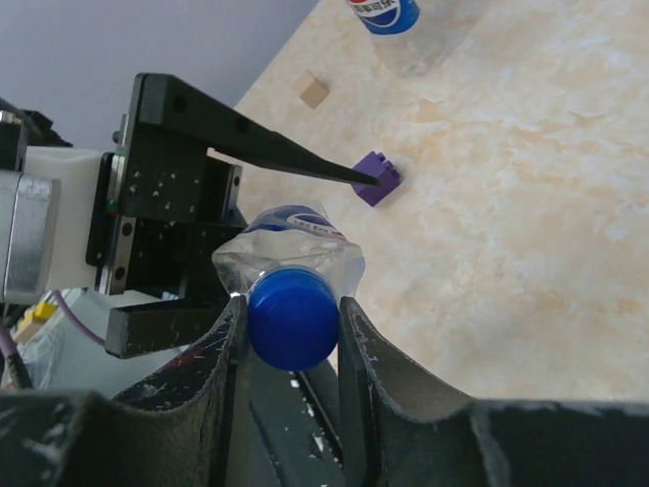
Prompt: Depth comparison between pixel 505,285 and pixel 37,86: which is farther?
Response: Pixel 37,86.

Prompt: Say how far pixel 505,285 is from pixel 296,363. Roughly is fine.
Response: 0.26 metres.

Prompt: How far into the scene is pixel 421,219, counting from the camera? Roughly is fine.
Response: 0.42 metres.

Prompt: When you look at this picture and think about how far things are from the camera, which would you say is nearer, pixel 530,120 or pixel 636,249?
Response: Pixel 636,249.

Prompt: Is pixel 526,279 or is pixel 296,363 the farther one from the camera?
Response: Pixel 526,279.

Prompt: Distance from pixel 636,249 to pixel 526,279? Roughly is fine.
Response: 0.07 metres.

